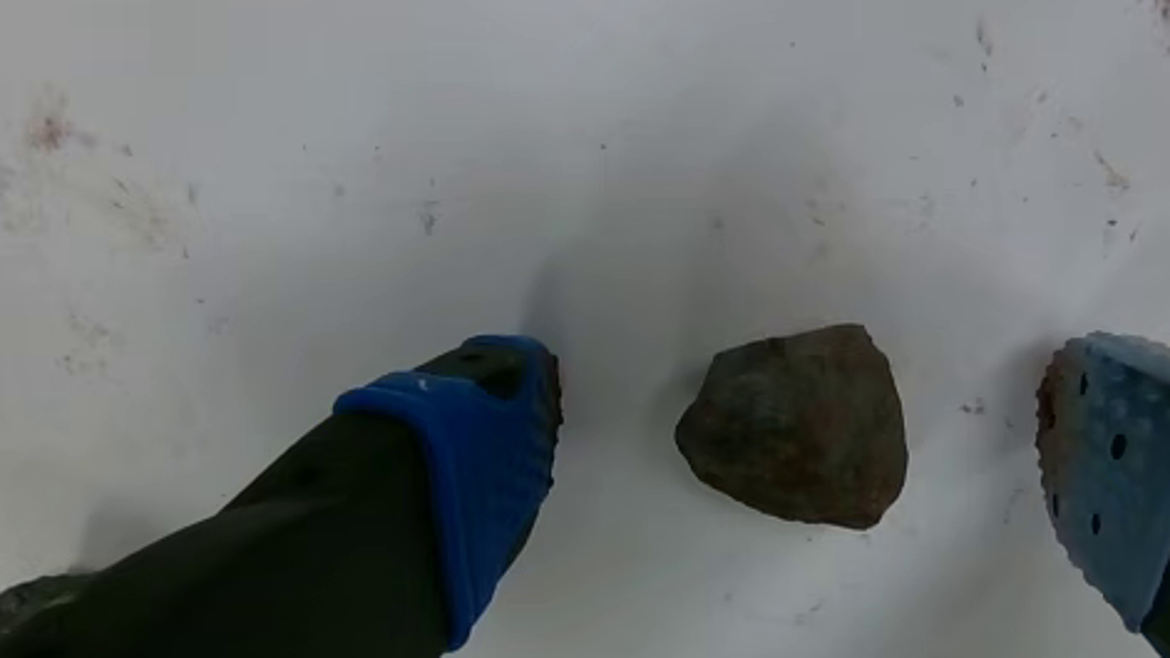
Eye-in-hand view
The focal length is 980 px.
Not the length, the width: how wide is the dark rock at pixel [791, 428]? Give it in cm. 2.5
